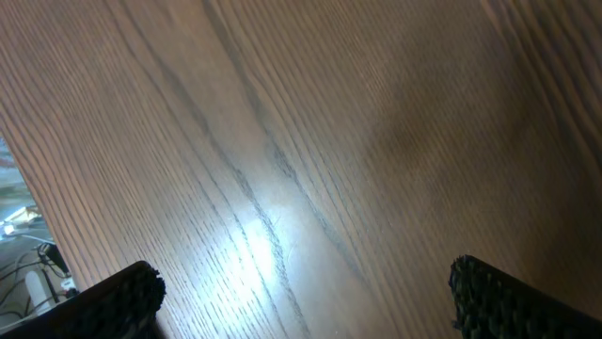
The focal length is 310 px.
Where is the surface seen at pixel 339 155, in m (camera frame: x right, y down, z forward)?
(0.030, -0.012, 0.254)

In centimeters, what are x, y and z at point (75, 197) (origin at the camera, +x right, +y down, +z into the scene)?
(-22.9, 2.7, 30.4)

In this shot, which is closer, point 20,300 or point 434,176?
point 434,176

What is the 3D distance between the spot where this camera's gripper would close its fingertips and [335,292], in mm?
180

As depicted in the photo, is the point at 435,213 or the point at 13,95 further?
the point at 13,95

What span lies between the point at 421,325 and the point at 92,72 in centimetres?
37.7

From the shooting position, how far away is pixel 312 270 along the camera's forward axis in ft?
0.858

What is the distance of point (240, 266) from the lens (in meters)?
0.274

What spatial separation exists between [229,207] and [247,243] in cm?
3.6

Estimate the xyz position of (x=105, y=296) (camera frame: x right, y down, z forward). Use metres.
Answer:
(-0.047, 0.030, 0.072)

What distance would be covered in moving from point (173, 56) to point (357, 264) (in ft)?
0.809

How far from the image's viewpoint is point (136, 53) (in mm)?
285

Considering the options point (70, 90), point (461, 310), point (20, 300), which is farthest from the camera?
point (20, 300)

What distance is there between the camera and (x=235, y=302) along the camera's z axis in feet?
0.905

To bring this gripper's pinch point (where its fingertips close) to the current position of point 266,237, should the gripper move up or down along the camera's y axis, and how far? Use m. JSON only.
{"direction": "down", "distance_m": 0.026}

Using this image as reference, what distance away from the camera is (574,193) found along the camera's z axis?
22.2 cm

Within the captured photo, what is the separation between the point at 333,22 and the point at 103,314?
24.7 cm

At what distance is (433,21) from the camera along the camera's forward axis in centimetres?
23.5

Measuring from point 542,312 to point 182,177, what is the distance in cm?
27.3

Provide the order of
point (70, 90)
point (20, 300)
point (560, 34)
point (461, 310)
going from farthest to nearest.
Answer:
point (20, 300)
point (70, 90)
point (560, 34)
point (461, 310)

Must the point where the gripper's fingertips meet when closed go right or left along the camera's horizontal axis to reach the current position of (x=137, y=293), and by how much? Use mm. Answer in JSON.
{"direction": "left", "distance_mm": 45}

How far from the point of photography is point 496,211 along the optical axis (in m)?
0.232

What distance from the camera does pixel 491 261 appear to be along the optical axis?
234mm

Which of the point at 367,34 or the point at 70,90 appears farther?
the point at 70,90

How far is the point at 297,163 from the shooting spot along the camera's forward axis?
0.854ft

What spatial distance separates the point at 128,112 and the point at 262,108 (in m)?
0.134

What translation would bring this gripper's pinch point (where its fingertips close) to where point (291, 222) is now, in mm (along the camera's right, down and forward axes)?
(-9, 12, 168)
